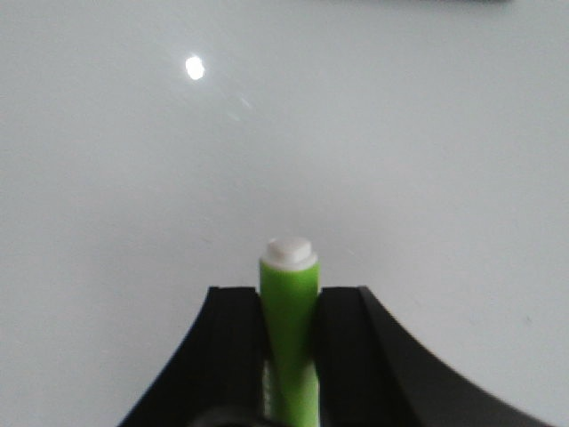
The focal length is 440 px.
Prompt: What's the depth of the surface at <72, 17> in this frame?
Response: Along the camera's viewing axis, the surface at <72, 17> is 261 mm out.

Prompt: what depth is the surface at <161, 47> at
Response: Relative to the camera, the surface at <161, 47> sits at a depth of 257 mm.

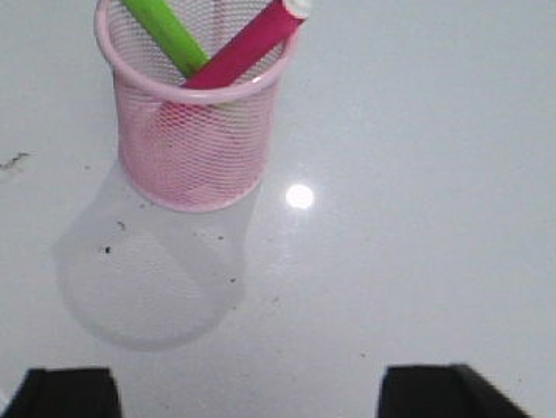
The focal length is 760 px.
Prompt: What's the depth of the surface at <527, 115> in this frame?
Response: Along the camera's viewing axis, the surface at <527, 115> is 456 mm out.

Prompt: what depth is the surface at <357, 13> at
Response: Relative to the camera, the surface at <357, 13> sits at a depth of 486 mm.

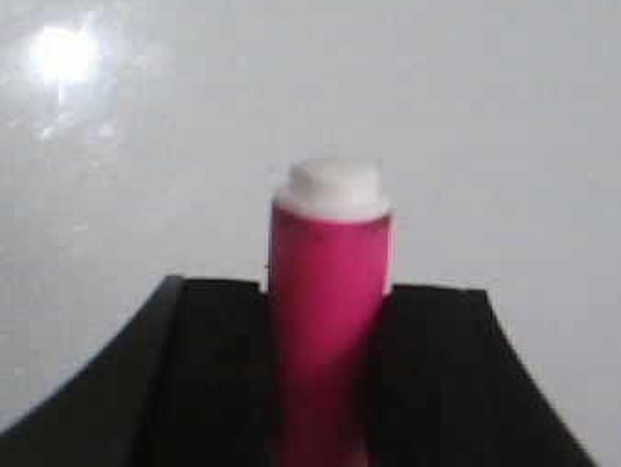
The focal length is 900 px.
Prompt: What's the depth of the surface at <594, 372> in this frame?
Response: Along the camera's viewing axis, the surface at <594, 372> is 283 mm out.

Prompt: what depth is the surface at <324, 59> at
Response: Relative to the camera, the surface at <324, 59> sits at a depth of 301 mm.

